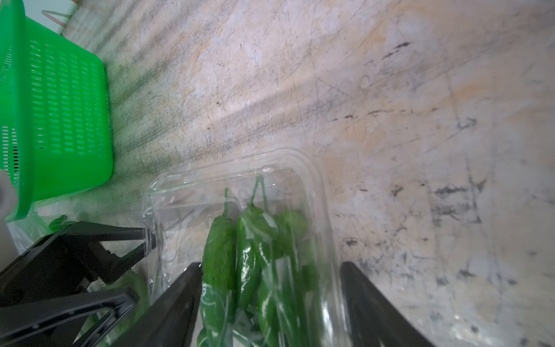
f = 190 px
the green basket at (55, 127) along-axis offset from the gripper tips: 17 cm
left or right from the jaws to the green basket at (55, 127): Left
